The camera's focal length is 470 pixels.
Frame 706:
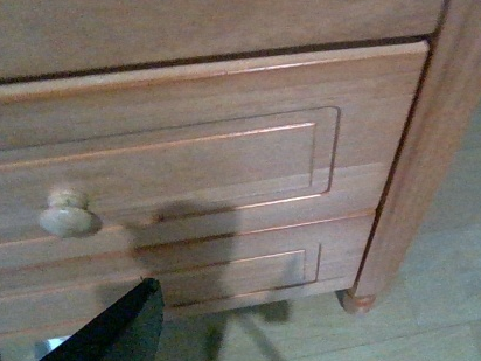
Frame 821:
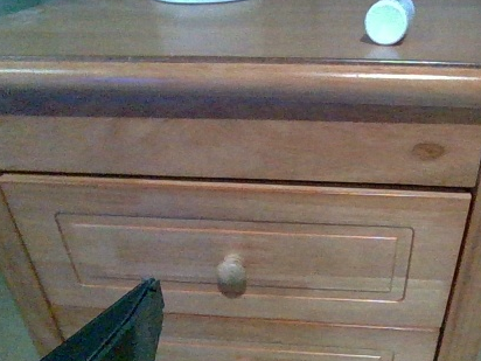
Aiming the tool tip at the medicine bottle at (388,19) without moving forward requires 4.5 cm right and 1.2 cm up.
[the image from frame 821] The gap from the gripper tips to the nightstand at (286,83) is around 22.4 cm.
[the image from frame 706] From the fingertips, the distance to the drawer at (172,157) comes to 16.7 cm.
